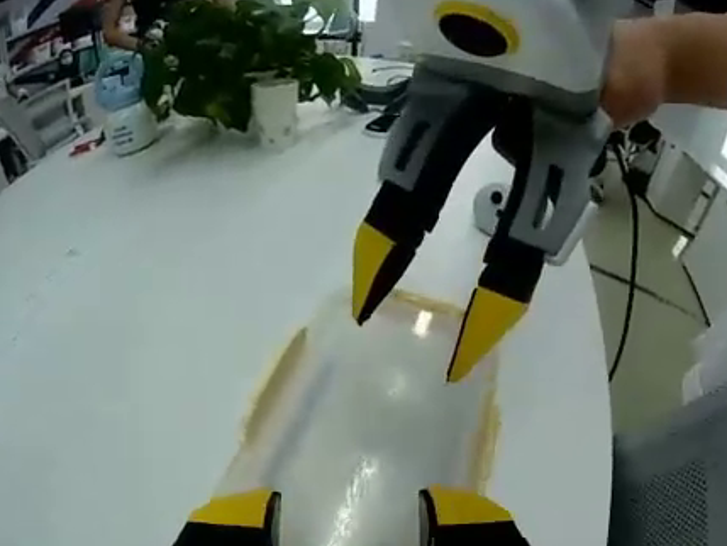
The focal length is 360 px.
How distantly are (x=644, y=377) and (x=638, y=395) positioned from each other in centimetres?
13.1

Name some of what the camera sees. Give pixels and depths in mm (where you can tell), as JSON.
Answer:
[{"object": "potted plant", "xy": [248, 60], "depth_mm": 450}, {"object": "white table", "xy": [85, 338], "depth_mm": 255}, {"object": "clear plastic food container", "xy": [370, 446]}]

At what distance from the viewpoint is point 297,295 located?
1.016 feet

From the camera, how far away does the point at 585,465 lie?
0.202m

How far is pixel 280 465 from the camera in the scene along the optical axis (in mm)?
198

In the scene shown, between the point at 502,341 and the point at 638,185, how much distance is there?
139.40 inches

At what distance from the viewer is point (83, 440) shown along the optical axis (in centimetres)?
18.5

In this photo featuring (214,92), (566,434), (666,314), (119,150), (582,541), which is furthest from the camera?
(666,314)

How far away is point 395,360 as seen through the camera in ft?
0.875

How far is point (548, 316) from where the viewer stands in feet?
1.035

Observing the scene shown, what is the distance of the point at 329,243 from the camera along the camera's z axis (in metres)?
0.368

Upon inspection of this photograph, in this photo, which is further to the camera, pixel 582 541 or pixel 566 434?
pixel 566 434

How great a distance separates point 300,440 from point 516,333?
204mm

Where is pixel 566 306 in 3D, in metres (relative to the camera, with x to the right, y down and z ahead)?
(0.211, 0.028, 0.330)

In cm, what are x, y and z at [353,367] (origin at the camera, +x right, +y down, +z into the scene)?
(-0.8, 6.9, 25.9)

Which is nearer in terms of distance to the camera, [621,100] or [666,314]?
[621,100]

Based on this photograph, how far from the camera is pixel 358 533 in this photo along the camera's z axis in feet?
0.553

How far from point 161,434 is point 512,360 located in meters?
0.277
